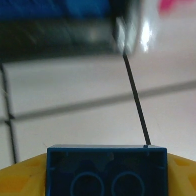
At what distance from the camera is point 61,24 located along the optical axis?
0.391 ft

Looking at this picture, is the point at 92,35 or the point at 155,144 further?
the point at 155,144

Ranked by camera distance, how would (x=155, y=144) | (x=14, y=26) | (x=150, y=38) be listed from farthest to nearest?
(x=155, y=144) → (x=150, y=38) → (x=14, y=26)

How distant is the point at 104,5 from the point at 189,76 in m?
0.101

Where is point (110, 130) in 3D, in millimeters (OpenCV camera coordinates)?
(10, 25, 155)

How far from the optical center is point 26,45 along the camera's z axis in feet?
0.394

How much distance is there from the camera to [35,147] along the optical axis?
142 millimetres

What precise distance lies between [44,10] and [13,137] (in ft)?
0.301

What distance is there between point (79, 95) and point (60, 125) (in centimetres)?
2.7

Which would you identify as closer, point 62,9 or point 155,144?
point 62,9

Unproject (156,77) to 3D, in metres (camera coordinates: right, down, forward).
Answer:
(0.052, -0.018, 0.174)

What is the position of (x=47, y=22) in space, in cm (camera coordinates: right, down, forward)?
(-3.0, -4.5, 11.6)

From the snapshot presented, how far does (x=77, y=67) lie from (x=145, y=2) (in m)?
0.071

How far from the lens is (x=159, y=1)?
0.400 ft

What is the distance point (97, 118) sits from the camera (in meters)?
0.155

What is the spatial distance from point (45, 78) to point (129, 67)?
0.071 m

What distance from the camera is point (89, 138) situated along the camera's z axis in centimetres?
15.1

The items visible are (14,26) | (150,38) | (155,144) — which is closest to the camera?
(14,26)

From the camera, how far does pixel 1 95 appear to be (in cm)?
14.5

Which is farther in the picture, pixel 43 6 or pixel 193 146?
pixel 193 146

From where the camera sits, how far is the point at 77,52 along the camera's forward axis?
0.131 m

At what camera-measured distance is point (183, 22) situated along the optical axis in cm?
13.8

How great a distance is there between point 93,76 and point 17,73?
0.058 m
